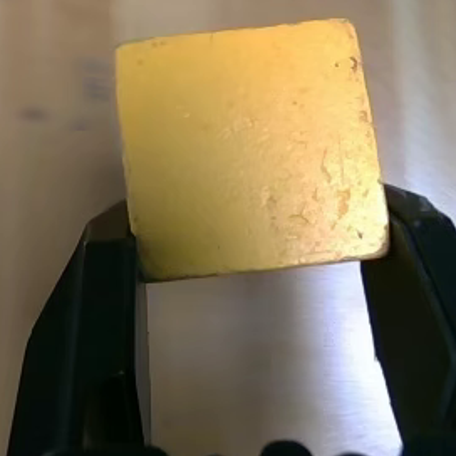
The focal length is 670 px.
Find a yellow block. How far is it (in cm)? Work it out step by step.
Location: (250, 155)
Endpoints: (125, 163), (373, 136)
Size in pixels = √((373 − 125)² + (163 − 136)²) = 249 px
True size ≈ 4.1 cm
Distance from the camera = focal length × true size ÷ size in pixels = 670 × 4.1 ÷ 249 = 11.0 cm
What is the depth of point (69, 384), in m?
0.082
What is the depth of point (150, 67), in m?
0.113
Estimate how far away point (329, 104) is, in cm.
10.9
